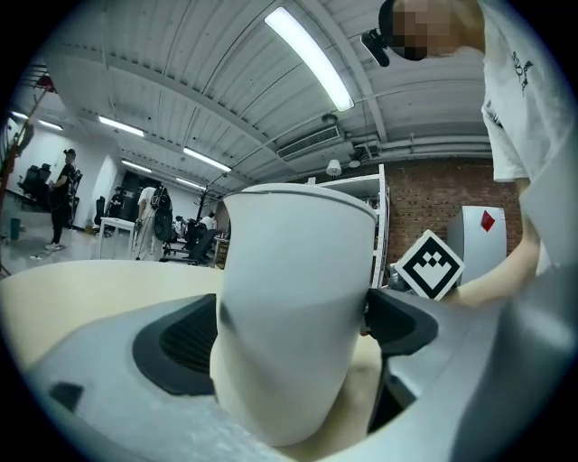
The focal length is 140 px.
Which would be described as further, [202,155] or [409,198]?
[202,155]

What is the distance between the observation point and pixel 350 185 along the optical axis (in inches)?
66.40

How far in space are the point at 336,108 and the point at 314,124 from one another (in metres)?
0.511

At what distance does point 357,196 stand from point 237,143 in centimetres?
273.6

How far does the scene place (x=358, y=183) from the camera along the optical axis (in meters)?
1.589

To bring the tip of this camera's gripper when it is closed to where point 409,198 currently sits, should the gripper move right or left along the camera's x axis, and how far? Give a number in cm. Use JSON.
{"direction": "right", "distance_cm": 170.1}

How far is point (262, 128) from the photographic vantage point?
2.159 m

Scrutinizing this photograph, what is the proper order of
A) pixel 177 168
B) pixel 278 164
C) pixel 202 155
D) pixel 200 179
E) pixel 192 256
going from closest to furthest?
pixel 192 256
pixel 202 155
pixel 278 164
pixel 177 168
pixel 200 179

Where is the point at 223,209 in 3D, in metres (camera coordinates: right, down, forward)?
(-2.654, -0.779, 4.925)

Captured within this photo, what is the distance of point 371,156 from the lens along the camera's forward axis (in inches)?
72.97

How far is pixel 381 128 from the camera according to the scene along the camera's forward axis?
1452 mm

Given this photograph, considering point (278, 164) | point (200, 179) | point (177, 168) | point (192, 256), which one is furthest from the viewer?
point (200, 179)

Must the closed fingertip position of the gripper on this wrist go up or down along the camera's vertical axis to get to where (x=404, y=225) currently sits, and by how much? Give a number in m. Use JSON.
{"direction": "up", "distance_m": 0.120}

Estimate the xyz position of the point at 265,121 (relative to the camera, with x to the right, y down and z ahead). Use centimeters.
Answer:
(-45.5, -188.9, 198.1)

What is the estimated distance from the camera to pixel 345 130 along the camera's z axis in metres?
1.869

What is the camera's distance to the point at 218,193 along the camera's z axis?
528.2 cm

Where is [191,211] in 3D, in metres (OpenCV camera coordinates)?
(-4.284, -0.777, 4.992)

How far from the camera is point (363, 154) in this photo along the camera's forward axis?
194.7 centimetres

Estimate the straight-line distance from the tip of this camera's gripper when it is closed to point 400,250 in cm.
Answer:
211.9

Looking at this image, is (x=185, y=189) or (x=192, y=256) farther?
(x=185, y=189)

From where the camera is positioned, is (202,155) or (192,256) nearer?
(192,256)

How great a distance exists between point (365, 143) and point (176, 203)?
6.435 meters

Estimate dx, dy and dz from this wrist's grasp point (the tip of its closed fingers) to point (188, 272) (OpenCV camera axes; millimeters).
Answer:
(-514, 153, 447)

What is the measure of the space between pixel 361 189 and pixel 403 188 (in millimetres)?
725

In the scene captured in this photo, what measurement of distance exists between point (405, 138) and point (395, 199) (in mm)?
1150

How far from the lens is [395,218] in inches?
67.64

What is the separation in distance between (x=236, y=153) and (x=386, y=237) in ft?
11.915
